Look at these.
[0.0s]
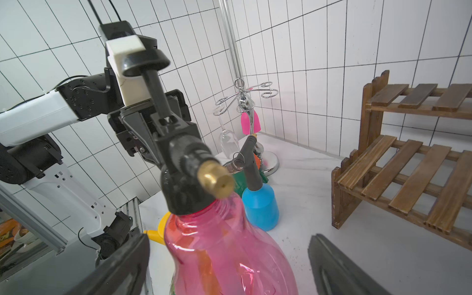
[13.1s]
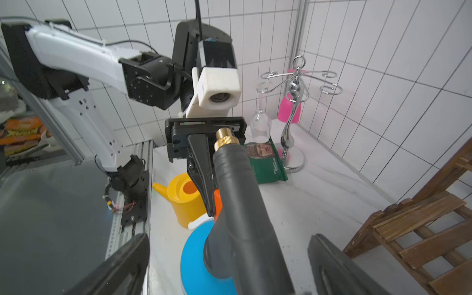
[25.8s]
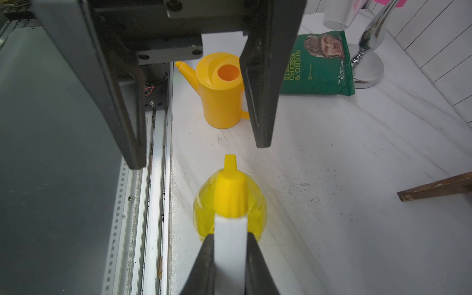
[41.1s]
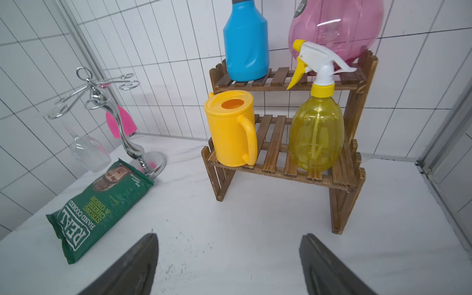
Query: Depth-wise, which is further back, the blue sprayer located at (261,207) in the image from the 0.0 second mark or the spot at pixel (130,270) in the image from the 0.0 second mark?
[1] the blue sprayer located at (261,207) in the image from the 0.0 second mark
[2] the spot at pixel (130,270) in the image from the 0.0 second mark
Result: 1
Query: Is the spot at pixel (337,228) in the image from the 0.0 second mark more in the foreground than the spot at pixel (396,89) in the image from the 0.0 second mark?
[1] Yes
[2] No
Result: 2
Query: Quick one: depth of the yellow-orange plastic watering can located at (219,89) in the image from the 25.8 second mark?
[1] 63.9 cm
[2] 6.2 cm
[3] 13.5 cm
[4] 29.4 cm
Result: 4
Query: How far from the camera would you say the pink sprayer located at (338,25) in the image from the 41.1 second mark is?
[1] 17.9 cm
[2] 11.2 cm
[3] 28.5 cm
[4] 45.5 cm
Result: 3
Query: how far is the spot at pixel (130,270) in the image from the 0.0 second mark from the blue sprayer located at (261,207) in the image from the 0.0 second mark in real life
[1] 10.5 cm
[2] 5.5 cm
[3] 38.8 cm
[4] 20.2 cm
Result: 3
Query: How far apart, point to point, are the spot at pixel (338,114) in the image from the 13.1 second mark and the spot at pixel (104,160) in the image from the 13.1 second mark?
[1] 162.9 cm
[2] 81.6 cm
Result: 2
